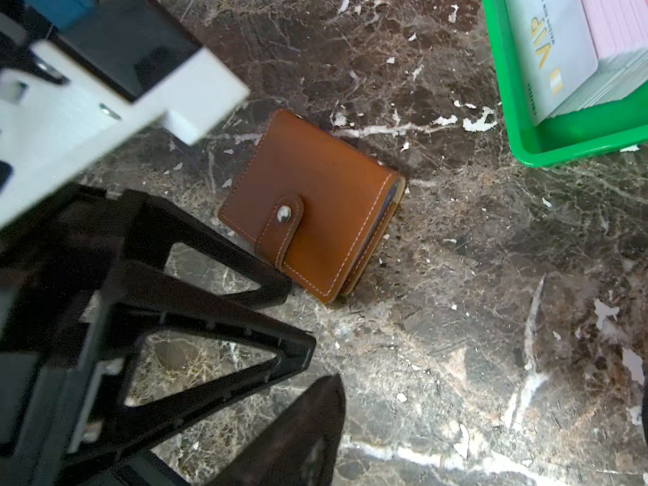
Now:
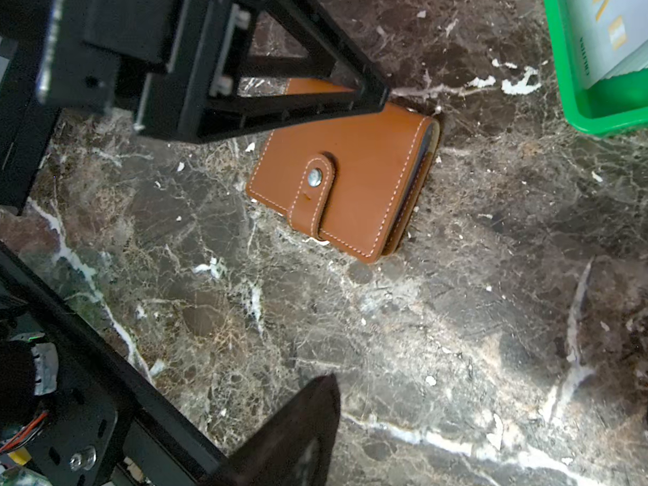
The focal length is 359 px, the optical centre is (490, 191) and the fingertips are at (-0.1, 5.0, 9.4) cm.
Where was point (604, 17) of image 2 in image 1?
[545, 67]
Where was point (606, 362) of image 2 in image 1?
[558, 368]
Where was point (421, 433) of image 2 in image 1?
[392, 449]
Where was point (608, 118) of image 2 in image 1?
[551, 152]
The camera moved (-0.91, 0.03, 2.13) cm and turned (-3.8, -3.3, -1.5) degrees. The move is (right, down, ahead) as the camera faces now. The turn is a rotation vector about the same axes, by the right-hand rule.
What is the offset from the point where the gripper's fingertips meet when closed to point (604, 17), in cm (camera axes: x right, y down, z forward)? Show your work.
In image 1: (545, 67)
Lens distortion: small
With the camera's turn undone = (545, 67) rotated by (3.8, 3.3, 1.5) degrees = (572, 40)
Disparity in x = 572 - 604 = -32 px
Pixels from centre = 572 - 490 = 82 px
Depth = (focal length * move right - pixels from centre * move ahead) / disparity = (359 * (-0.91) - 82 * 2.13) / (-32) = (-326.69 - 174.66) / (-32) = -501.35 / (-32) = 15.7 cm
Right of the camera ≈ 5.0 cm
Down from the camera ≈ -7.2 cm
Offset = (right, down, depth) - fingertips = (5.0, -7.2, 15.7) - (-0.1, 5.0, 9.4) = (5.1, -12.2, 6.3) cm
Between the fingers? no
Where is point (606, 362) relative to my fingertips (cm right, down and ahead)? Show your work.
In image 1: (558, 368)
Lens distortion: small
With the camera's turn undone = (558, 368) rotated by (3.8, 3.3, 1.5) degrees = (573, 343)
Disparity in x = 573 - 606 = -33 px
Pixels from centre = 573 - 490 = 83 px
Depth = (focal length * move right - pixels from centre * move ahead) / disparity = (359 * (-0.91) - 83 * 2.13) / (-33) = (-326.69 - 176.79) / (-33) = -503.48 / (-33) = 15.3 cm
Right of the camera ≈ 4.9 cm
Down from the camera ≈ 6.8 cm
Offset = (right, down, depth) - fingertips = (4.9, 6.8, 15.3) - (-0.1, 5.0, 9.4) = (5.0, 1.8, 5.9) cm
Between the fingers? no
